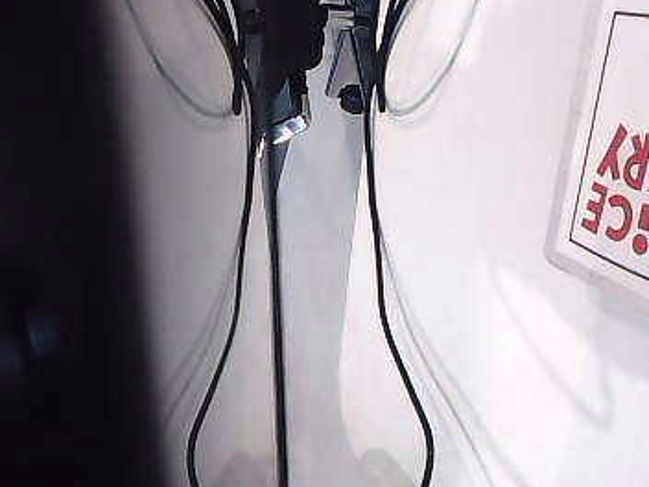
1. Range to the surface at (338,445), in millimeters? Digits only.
531
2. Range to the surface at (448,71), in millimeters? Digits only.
397
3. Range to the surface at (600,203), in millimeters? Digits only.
277
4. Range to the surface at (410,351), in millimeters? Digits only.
433
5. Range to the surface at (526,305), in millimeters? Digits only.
335
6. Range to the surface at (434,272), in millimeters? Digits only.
407
